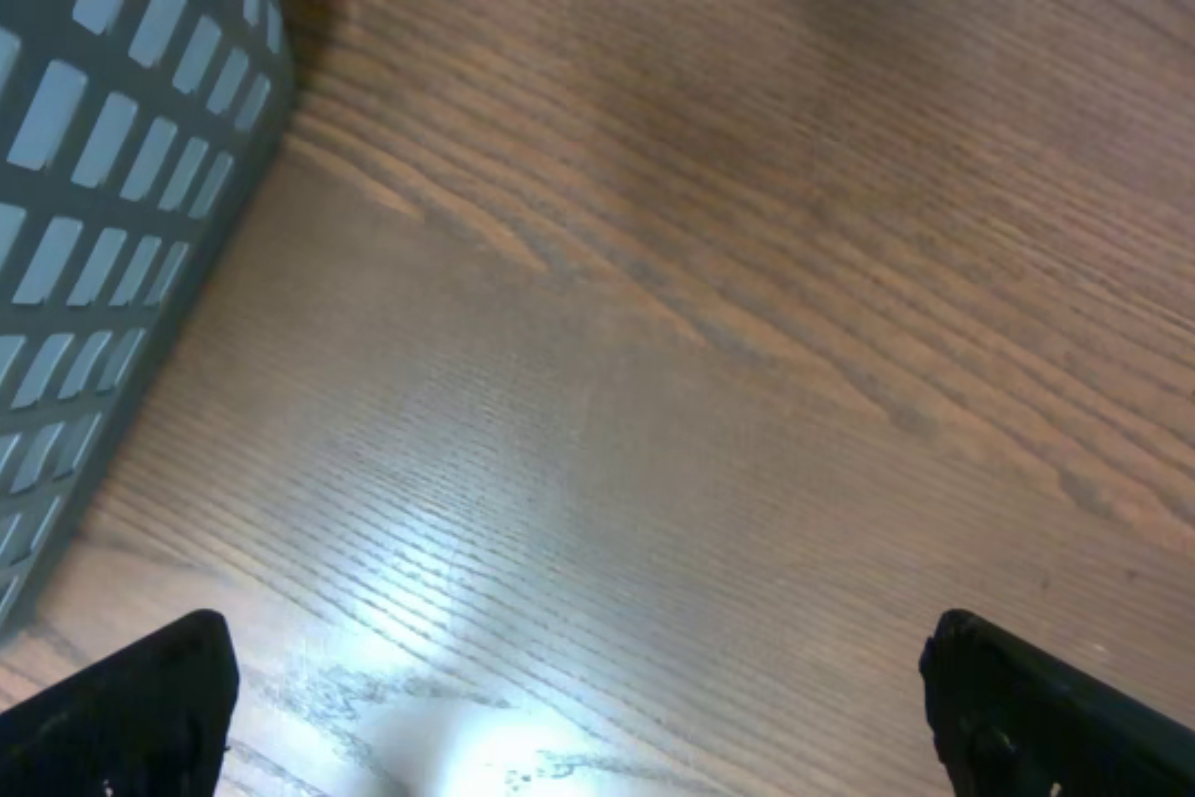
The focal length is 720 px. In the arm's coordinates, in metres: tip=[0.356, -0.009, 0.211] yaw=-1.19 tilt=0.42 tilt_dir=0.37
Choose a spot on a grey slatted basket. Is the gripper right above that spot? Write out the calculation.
Grey slatted basket: pixel (71, 120)
Spot straight below the gripper: (564, 460)
Offset right in the picture ≈ -0.124 m
Offset up in the picture ≈ 0.099 m
Picture right, in the arm's axes = (cos(yaw), sin(yaw)) = (cos(-1.19), sin(-1.19)) = (0.372, -0.928)
Picture up, in the arm's axes = (-sin(yaw), cos(yaw)) = (0.928, 0.372)
Move = offset right × picture right + offset up × picture up = -0.124 × (0.372, -0.928) + 0.099 × (0.928, 0.372) = (0.046, 0.152) m
New position = tip + move = (0.356, -0.009) + (0.046, 0.152) = (0.402, 0.143) m
Distance to move = √(0.046² + 0.152²) = 0.159 m
Lined up (within 0.02 m)? 0.159 ≥ 0.02, so no
